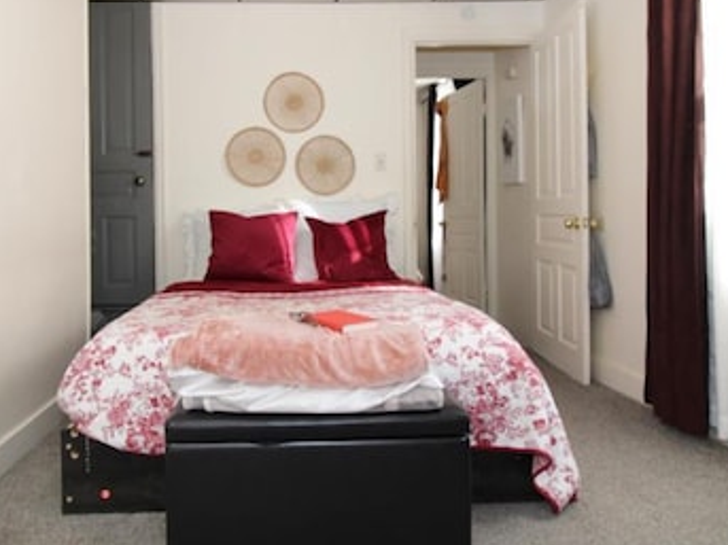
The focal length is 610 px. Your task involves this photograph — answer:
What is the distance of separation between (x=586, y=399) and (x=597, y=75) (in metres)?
1.75

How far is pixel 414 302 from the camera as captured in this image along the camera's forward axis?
2493mm

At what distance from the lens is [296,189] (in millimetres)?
3935

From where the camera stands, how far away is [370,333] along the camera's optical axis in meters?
1.65

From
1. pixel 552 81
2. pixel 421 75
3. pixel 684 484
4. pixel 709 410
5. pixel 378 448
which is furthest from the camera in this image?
pixel 421 75

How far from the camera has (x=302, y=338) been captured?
1617 millimetres

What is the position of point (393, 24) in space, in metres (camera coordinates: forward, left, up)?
(3.98, -0.18, 1.66)

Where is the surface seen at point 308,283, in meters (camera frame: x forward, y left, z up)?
(3.06, 0.29, -0.05)

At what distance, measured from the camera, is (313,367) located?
1.58 m

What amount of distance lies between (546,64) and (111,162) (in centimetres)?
276

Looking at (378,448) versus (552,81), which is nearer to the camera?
(378,448)

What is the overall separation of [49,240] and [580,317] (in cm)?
271

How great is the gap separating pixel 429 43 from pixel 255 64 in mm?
1174

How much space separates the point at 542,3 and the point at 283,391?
11.7ft

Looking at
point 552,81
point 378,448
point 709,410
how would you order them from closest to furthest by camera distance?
point 378,448
point 709,410
point 552,81

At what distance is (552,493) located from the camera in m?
1.97

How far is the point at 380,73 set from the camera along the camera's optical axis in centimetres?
398

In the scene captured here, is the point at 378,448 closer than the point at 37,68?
Yes

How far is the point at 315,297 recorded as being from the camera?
2.73 m

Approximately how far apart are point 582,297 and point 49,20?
9.71 feet

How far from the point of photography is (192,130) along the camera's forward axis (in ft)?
12.6

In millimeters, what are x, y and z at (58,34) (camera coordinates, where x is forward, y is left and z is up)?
(2633, 1408, 1093)

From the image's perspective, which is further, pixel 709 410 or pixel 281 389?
pixel 709 410
